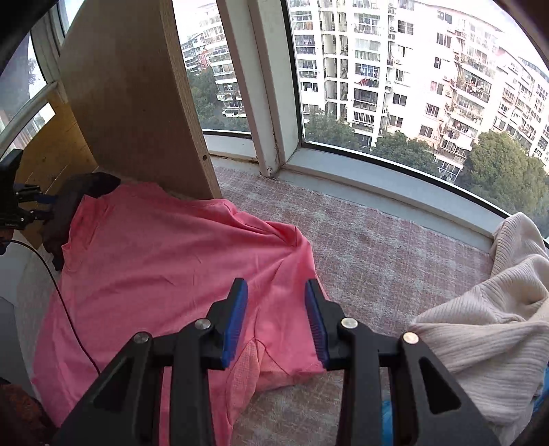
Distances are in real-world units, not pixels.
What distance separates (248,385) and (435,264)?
0.217m

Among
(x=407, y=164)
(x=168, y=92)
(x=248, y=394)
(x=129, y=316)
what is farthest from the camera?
(x=407, y=164)

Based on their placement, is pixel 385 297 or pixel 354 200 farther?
pixel 354 200

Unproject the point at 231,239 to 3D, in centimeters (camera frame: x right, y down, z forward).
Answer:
(-4.6, 1.0, 22.1)

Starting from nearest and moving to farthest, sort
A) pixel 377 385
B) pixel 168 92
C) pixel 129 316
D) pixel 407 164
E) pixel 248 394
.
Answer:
1. pixel 377 385
2. pixel 248 394
3. pixel 168 92
4. pixel 129 316
5. pixel 407 164

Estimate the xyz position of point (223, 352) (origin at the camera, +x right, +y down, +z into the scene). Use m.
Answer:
(-0.019, 0.045, 0.067)

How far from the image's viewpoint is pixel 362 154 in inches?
10.18

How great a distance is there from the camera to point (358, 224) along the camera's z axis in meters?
0.222

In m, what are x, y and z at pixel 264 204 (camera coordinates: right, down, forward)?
(-0.013, -0.031, 0.258)

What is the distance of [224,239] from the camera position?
0.222 meters

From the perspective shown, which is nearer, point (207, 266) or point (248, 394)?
point (248, 394)

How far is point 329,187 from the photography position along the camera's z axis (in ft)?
0.845

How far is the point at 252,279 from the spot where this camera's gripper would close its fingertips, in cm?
6.3

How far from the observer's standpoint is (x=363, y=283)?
0.186m

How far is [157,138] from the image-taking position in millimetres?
216

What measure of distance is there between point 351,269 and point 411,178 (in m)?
0.146

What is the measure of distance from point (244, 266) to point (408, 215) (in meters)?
0.195

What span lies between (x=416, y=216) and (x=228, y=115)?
32.4 cm

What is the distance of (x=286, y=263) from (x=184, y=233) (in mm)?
131

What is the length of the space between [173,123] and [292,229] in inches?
6.70

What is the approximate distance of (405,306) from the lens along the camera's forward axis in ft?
0.539

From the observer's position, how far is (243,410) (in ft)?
0.417

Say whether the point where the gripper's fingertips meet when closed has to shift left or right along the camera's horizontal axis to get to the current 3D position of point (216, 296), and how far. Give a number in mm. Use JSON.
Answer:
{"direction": "left", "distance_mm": 55}

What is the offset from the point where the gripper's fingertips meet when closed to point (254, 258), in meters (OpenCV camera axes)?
(-0.021, -0.009, 0.074)

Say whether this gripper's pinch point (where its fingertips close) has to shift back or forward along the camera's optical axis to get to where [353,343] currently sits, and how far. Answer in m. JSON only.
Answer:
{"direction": "back", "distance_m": 0.065}

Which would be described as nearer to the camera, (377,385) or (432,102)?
(377,385)

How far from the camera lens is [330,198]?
0.248 meters
